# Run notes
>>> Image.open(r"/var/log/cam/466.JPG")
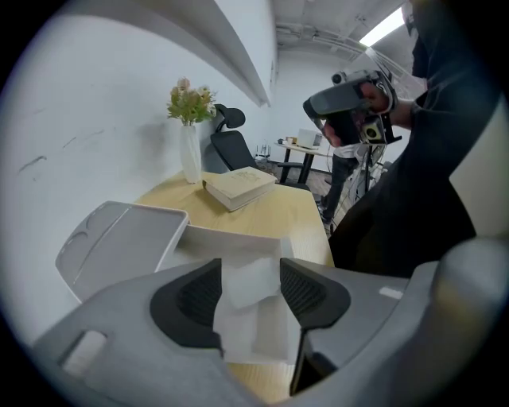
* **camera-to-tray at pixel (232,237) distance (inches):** 8.0
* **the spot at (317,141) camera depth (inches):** 58.0
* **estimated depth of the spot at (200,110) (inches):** 12.6
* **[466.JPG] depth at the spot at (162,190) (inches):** 15.4
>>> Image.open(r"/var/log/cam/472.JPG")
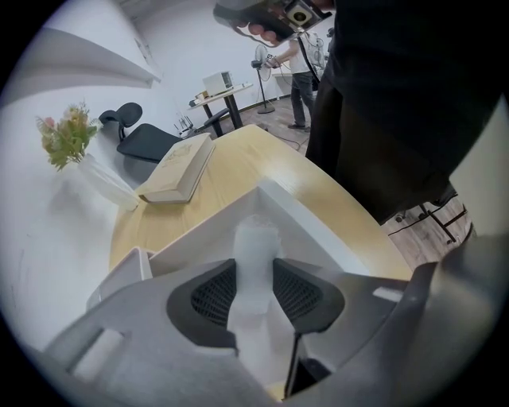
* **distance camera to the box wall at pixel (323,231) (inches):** 3.9
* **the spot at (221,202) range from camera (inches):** 9.1
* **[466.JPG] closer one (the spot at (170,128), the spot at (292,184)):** spot at (170,128)
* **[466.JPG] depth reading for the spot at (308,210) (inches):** 15.2
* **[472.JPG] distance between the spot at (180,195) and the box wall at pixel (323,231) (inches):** 10.4
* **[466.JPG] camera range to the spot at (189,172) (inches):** 16.5
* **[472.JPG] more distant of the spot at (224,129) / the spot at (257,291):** spot at (224,129)
